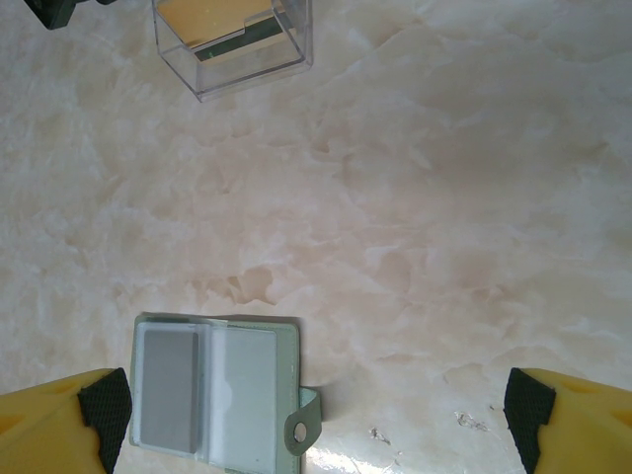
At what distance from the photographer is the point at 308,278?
260 mm

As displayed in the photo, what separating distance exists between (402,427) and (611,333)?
0.386ft

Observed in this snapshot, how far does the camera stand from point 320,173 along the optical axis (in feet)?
0.866

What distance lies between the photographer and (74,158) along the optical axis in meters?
0.399

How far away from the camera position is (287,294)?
10.48 inches

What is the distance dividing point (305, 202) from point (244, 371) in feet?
0.407

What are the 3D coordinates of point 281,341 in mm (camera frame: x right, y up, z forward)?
(-23, -66, 258)

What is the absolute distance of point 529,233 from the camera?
0.203 metres

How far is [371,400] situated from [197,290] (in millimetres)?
155

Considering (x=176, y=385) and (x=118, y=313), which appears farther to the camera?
(x=118, y=313)

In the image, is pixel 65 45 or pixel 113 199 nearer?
pixel 113 199

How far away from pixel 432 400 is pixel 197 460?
7.29 inches

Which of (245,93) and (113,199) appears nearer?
(245,93)

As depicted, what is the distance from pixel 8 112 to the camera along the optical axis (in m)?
0.474

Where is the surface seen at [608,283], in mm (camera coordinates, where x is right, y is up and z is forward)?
(141, -21, 185)

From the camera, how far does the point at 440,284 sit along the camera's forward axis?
0.221m

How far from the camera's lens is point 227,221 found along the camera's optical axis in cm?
29.7

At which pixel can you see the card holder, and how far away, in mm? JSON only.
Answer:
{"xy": [212, 395], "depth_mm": 278}
